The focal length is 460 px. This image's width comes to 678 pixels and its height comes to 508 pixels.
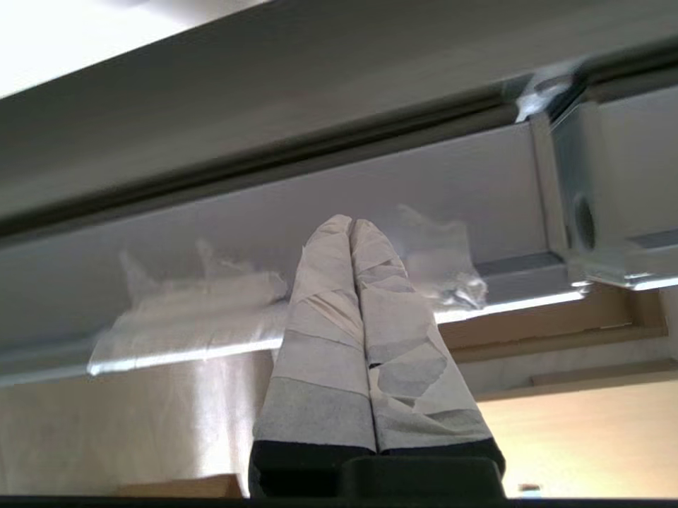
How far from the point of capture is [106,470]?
139.8 cm

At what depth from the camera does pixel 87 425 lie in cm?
136.7

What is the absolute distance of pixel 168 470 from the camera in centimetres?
161.9

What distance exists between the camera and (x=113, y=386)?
58.96 inches

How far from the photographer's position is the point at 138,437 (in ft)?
5.102

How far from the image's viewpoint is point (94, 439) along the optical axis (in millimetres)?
1389
